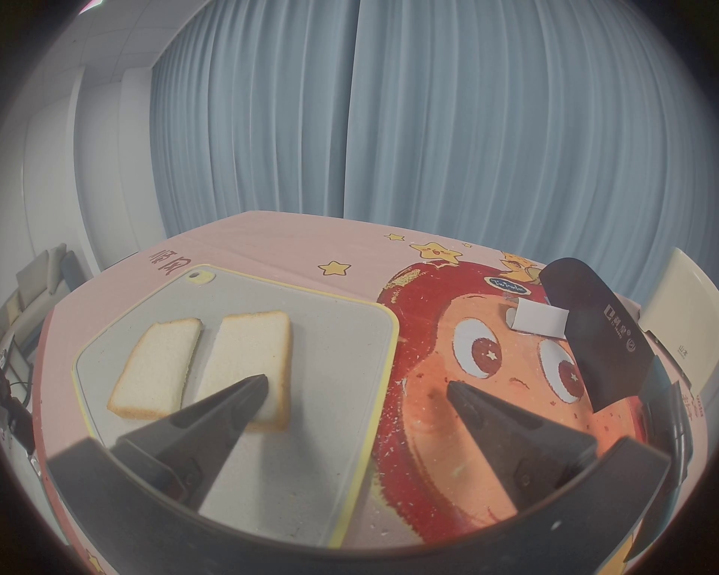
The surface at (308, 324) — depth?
around 0.140 m

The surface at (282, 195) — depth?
around 1.027 m

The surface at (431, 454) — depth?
around 0.071 m

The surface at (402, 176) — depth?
around 0.749 m

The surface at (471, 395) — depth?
around 0.075 m

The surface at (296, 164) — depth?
around 0.907 m

